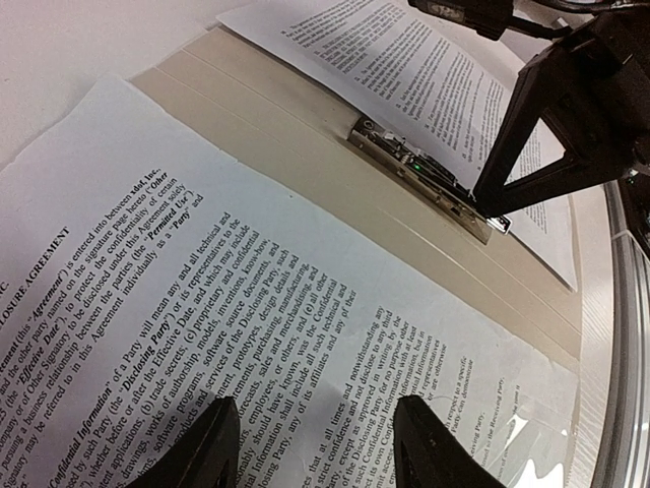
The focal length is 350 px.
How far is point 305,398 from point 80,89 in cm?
16.6

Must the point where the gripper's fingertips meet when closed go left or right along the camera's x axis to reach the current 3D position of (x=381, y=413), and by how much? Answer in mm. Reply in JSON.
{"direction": "right", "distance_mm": 25}

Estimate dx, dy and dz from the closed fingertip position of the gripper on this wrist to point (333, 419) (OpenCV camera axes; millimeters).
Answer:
(7, 10, 15)

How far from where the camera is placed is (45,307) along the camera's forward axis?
8.8 centimetres

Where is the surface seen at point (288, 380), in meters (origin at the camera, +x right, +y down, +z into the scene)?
(-0.009, 0.048, 0.110)

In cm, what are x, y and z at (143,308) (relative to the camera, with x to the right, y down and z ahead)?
(-5.6, 2.3, 10.3)

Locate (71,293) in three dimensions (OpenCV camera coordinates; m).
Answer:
(-0.081, 0.018, 0.094)

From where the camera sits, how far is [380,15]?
27.6 centimetres

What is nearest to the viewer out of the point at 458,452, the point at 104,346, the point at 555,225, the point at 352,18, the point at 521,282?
the point at 458,452

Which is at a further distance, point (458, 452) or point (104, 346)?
point (104, 346)

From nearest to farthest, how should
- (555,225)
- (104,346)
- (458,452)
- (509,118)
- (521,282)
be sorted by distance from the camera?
(458,452) → (104,346) → (509,118) → (521,282) → (555,225)

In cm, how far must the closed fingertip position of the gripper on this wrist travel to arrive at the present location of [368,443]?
3.2

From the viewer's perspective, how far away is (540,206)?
0.734 ft

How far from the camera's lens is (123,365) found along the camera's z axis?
92 mm

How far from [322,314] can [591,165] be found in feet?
0.463

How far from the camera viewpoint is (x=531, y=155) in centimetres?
25.7

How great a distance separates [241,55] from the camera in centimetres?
17.6

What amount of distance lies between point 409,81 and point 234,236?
181 mm

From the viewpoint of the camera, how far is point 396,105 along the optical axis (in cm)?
20.6

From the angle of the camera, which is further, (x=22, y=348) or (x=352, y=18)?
(x=352, y=18)

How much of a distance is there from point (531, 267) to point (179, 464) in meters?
0.209

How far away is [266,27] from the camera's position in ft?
0.649

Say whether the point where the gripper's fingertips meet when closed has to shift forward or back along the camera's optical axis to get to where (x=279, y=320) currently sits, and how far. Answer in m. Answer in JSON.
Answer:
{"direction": "forward", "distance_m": 0.025}

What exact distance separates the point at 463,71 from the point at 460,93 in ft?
0.171

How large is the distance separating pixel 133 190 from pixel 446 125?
0.647ft

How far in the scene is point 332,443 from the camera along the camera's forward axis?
0.104 m

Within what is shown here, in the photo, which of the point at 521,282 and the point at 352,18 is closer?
the point at 521,282
